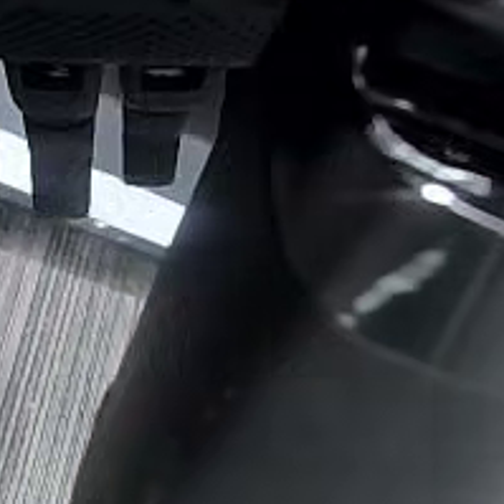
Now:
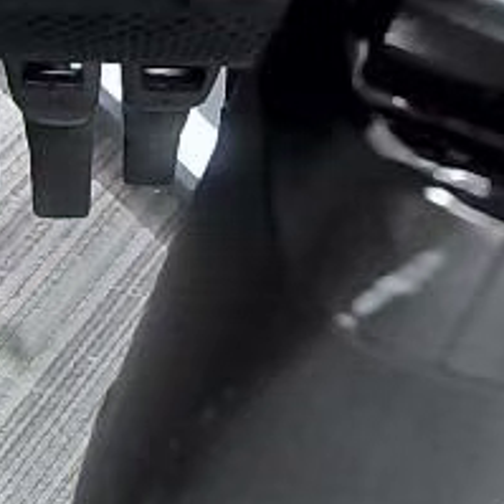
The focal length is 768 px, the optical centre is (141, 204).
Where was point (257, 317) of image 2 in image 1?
on the gripper
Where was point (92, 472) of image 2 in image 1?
on the gripper
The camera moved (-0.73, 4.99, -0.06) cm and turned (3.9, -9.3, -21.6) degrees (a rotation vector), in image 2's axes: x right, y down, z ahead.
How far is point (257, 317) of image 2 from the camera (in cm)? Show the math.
Same point in image 1: it moves with the camera, so can't triangulate
Depth ~ 6.2 cm
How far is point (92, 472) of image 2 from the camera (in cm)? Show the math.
Same point in image 1: it moves with the camera, so can't triangulate
Depth ~ 8.3 cm
